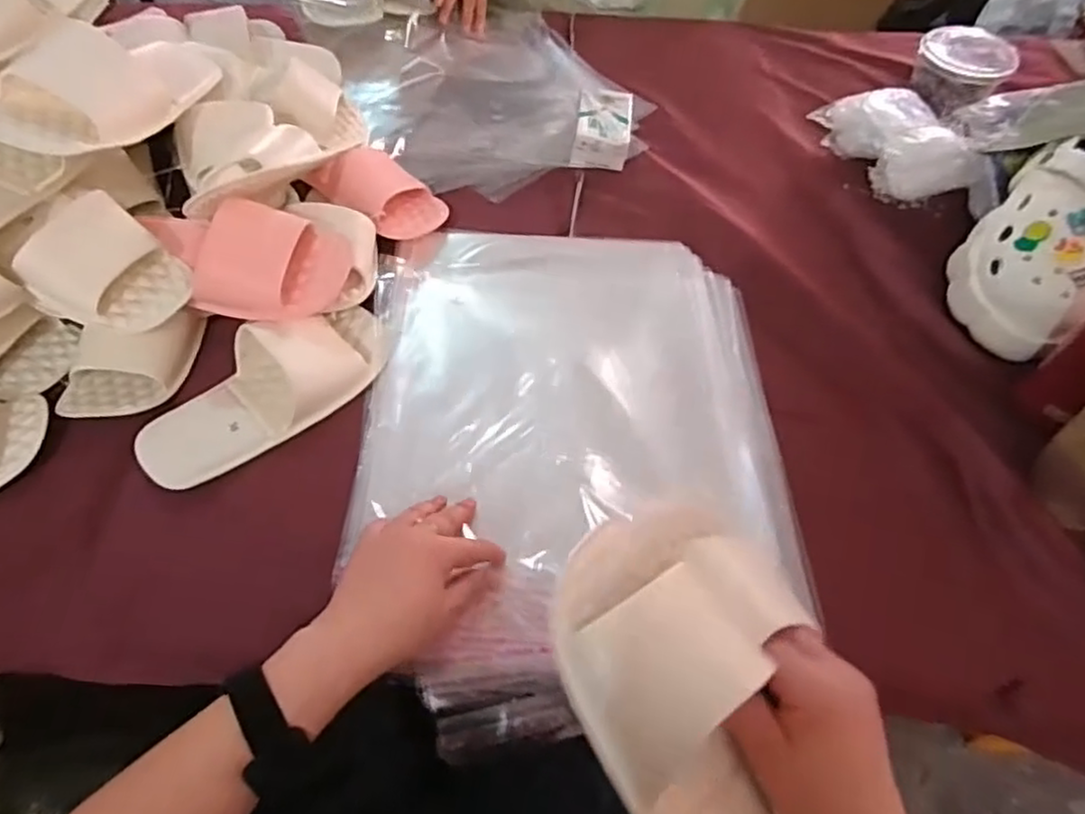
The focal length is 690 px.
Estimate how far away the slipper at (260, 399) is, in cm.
58.0
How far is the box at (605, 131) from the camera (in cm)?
85.0
